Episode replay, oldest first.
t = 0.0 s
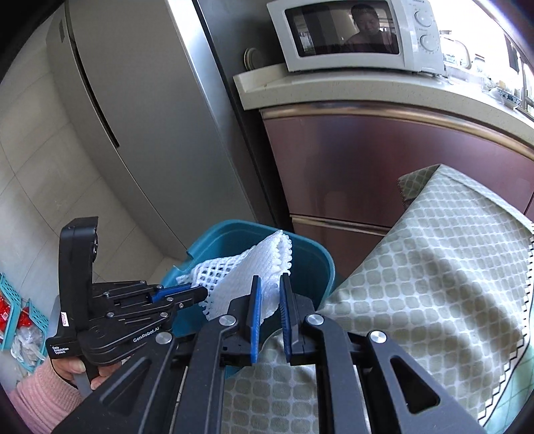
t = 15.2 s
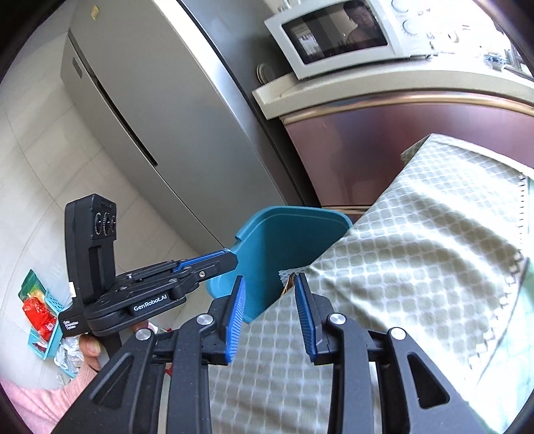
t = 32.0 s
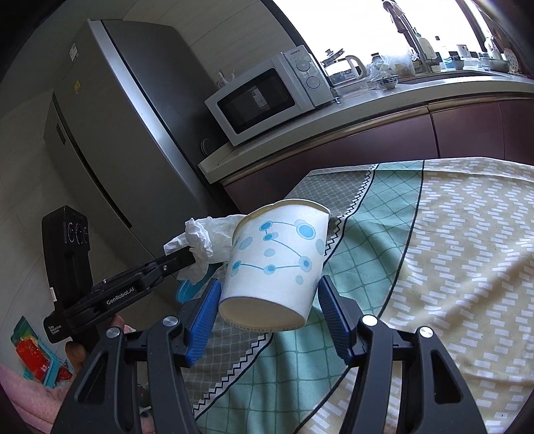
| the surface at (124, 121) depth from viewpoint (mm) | 486 |
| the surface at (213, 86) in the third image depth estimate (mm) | 892 |
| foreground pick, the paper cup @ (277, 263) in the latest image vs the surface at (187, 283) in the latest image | paper cup @ (277, 263) in the latest image |
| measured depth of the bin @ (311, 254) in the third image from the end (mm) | 232 |
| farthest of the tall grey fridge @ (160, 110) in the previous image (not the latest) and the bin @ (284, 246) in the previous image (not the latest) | tall grey fridge |
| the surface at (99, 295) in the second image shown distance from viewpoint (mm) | 110 |
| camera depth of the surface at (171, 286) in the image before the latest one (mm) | 126 |
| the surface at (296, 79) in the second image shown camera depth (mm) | 552 |
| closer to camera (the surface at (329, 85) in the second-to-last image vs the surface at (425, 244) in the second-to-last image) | surface at (425, 244) in the second-to-last image |
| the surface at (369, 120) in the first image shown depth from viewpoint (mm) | 305 |
